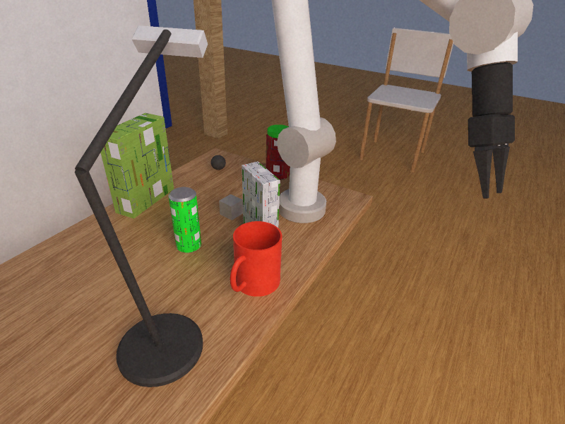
(1) Would you say the can at pixel (185, 219) sits under 100 centimeters away from the camera? (yes/no)
Solution: yes
(2) Distance from camera to the ball at pixel (218, 162): does it exceed 60 centimeters? (yes/no)
Solution: yes
(3) Out of the mug at pixel (256, 263) and the point at (125, 41), which is closer in?
Solution: the mug at pixel (256, 263)
(4) Can you see whether the box at pixel (138, 164) or the point at (181, 413) is farther from the camera?
Solution: the box at pixel (138, 164)
(5) Of the two, the point at (414, 271) and the point at (316, 214), which one is farther back?
Solution: the point at (414, 271)
(6) Camera distance of the point at (171, 187) (centimetres)?
Solution: ~100.7 centimeters
(7) What depth would a depth sensor at the camera report for the point at (217, 273) (centimetres)?
Solution: ~75.8 centimeters
(8) How far does the camera sit from the point at (58, 62) (centimetres)?
Solution: ~95.7 centimeters
